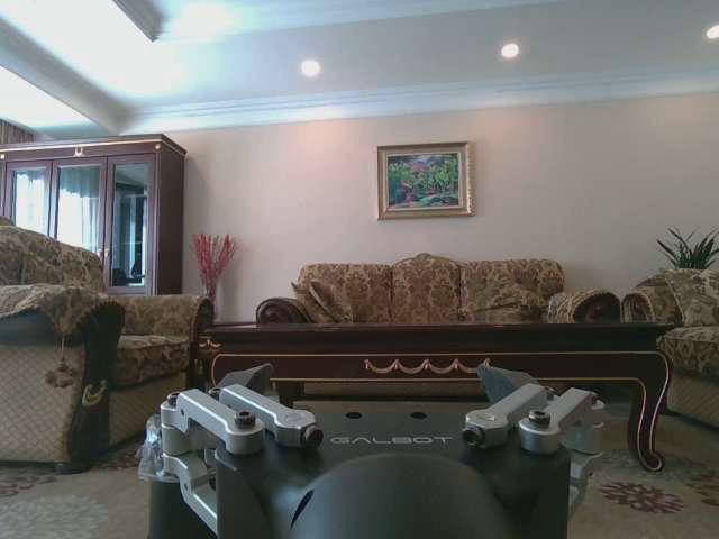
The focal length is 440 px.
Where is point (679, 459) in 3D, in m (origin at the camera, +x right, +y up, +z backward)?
(1.148, -0.661, -1.527)

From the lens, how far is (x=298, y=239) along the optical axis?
3658 millimetres

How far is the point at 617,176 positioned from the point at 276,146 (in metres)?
2.752

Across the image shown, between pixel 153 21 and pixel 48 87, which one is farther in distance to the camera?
pixel 48 87

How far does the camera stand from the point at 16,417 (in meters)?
1.481

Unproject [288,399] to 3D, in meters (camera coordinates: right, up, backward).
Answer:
(-0.323, -0.632, -2.185)

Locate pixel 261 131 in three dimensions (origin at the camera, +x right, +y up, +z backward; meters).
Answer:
(-0.792, 1.213, -3.781)

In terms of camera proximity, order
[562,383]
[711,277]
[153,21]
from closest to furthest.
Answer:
[562,383], [711,277], [153,21]

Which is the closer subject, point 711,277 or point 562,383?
point 562,383

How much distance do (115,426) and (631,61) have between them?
4.055 m

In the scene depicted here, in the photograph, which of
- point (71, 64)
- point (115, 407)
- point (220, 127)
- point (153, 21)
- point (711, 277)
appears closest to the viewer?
point (115, 407)

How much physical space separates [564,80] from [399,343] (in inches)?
118.77

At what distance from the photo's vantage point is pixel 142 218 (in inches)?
137.14

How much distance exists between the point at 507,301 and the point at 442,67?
1844 mm

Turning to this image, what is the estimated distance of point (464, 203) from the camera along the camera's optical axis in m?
3.510

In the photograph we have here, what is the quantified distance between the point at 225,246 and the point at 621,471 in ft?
10.111

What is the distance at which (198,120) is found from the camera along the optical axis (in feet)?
12.622

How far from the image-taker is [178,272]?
3.674m

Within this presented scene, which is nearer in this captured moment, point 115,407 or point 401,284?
point 115,407

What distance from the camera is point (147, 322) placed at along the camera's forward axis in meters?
2.258

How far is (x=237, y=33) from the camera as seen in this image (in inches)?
112.87

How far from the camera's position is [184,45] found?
3.011 m

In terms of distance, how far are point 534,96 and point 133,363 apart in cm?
343.9
